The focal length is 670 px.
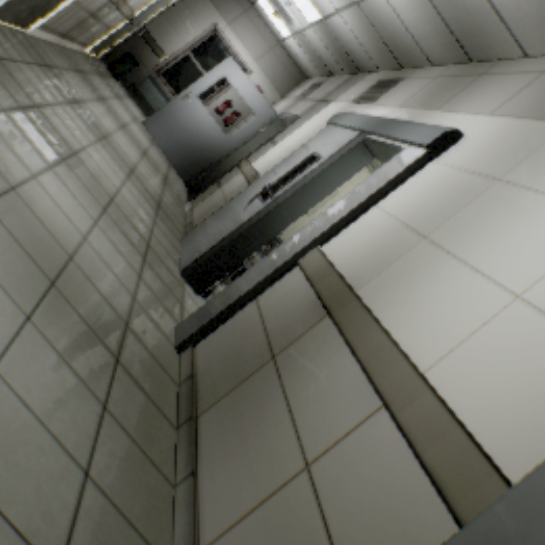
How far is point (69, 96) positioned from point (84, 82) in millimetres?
1940

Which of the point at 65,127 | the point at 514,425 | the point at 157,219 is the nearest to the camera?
the point at 514,425

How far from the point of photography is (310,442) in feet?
8.99

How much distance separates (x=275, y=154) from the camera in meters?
8.58

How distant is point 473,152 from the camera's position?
4.02m

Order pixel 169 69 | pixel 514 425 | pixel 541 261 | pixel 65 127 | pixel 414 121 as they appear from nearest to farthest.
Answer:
pixel 514 425 → pixel 541 261 → pixel 414 121 → pixel 65 127 → pixel 169 69

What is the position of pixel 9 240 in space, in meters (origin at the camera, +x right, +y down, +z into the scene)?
(-1.24, -0.18, 3.18)

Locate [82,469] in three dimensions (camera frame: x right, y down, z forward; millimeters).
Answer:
(-665, 652, 2524)

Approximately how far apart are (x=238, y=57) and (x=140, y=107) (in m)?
2.40

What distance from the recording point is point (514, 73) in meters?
4.75

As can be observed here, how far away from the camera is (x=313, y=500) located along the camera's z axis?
8.05 ft

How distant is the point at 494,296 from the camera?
2.67 metres

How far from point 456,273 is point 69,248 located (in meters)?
2.18

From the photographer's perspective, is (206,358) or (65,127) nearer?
(206,358)

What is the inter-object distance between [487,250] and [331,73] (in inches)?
363

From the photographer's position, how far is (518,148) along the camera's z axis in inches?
143

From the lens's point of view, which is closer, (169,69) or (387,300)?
(387,300)

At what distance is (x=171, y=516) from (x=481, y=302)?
1.52 meters

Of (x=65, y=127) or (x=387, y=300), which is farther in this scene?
(x=65, y=127)

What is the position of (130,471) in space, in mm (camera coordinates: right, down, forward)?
(-563, 746, 2856)

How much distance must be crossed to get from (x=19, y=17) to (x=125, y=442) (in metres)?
5.27

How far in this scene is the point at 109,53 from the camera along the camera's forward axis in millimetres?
13701

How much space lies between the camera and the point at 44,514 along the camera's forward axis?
2165 mm
